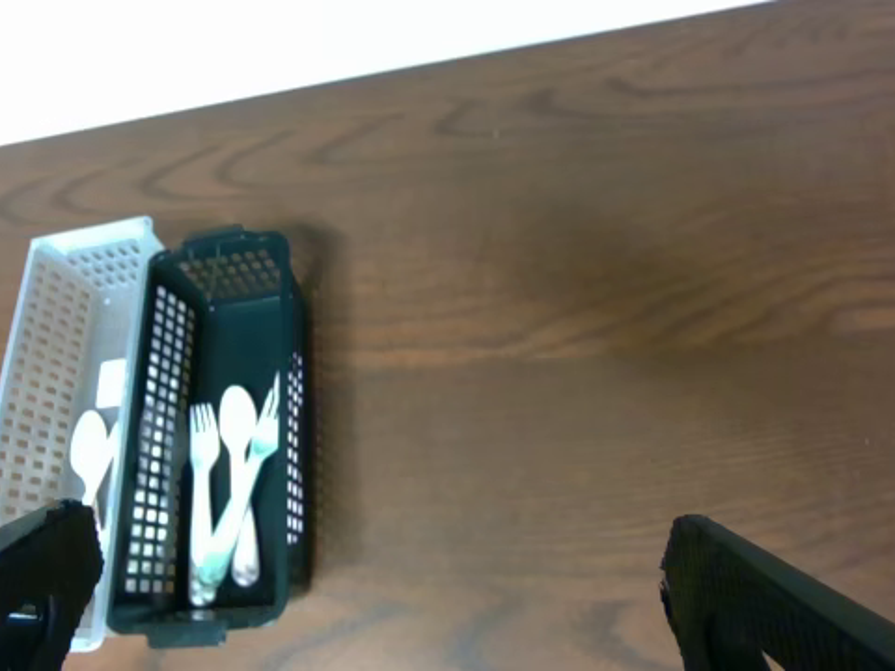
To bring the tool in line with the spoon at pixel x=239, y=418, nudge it left.
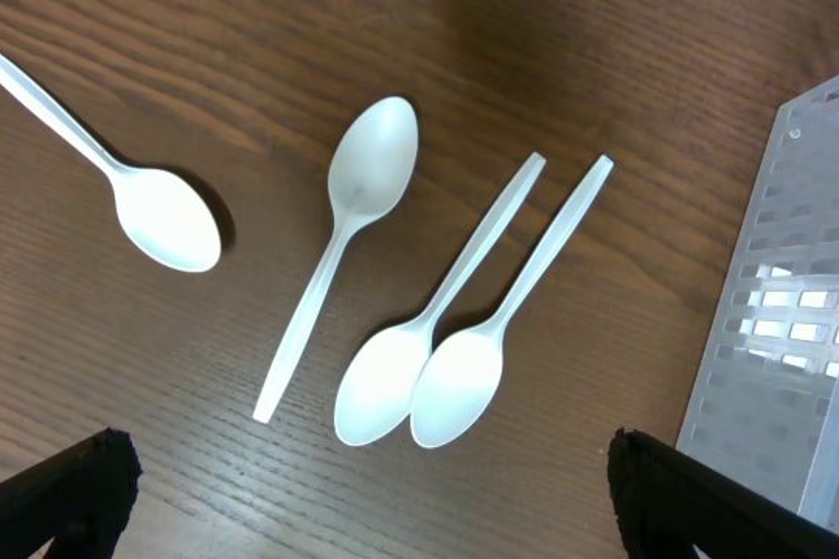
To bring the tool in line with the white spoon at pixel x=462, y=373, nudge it right.
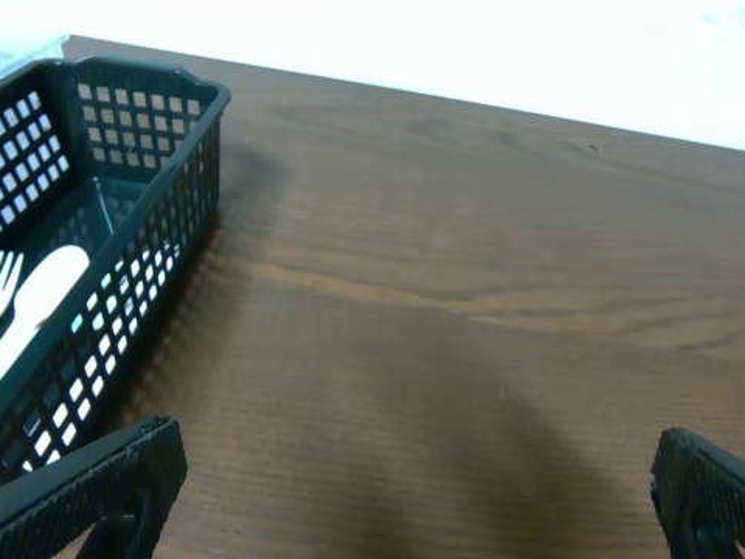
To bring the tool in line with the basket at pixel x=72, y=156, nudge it left.
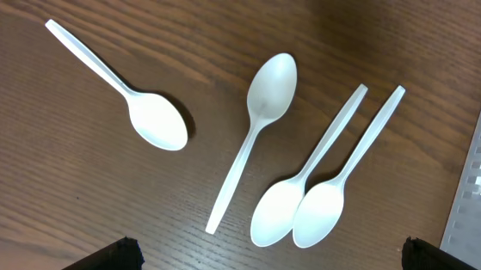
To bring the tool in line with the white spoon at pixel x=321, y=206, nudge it right.
